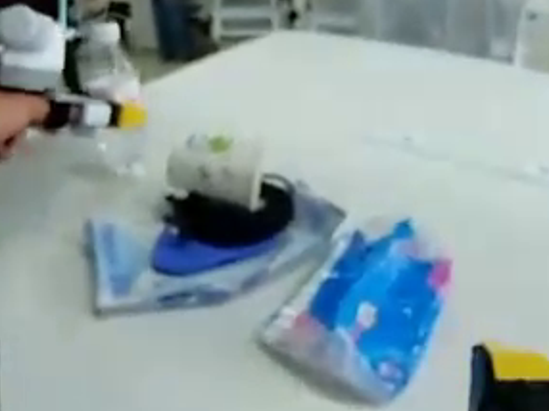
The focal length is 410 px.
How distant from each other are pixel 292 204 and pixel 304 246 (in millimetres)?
56

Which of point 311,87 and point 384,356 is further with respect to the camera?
point 311,87

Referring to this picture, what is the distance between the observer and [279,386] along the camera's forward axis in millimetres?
245

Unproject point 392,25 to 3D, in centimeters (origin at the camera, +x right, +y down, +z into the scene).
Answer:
(39.0, -55.9, 117.3)

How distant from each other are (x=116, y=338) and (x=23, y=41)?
0.257 metres

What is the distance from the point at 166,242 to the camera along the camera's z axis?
0.346m

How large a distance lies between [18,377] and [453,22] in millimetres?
1329

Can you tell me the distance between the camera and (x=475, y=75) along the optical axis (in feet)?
2.507

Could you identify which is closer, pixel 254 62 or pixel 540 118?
pixel 540 118

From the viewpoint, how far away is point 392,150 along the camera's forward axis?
49.8 centimetres

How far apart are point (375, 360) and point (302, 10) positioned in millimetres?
3658

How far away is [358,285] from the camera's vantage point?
0.268m

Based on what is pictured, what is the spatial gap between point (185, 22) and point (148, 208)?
3.523 m

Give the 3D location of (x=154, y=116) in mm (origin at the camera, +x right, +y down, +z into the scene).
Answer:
(-187, -139, 609)

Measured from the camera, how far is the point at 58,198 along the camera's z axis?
1.384ft

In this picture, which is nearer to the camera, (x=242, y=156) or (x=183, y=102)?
(x=242, y=156)

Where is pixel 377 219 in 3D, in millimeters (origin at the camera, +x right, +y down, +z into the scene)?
(99, 15, 385)

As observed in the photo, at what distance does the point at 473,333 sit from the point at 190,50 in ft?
12.237

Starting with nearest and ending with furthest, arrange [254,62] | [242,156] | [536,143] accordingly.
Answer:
[242,156], [536,143], [254,62]

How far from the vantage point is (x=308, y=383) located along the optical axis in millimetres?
248

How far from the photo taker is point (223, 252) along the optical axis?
1.111 feet

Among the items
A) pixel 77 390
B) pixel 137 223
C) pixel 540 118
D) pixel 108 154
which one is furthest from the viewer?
pixel 540 118

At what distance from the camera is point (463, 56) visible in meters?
0.897
